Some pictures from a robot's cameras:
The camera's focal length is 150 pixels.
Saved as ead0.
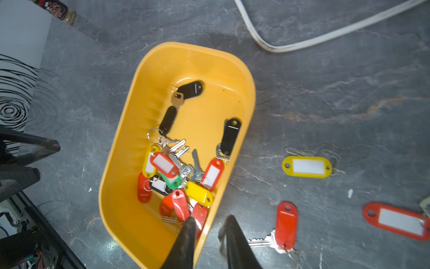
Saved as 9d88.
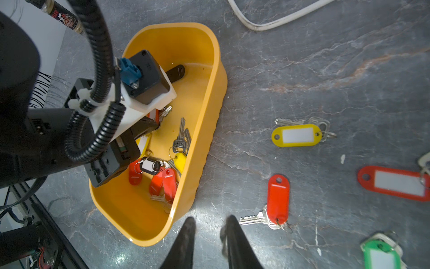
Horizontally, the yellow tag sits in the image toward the right.
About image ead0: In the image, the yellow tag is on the right.
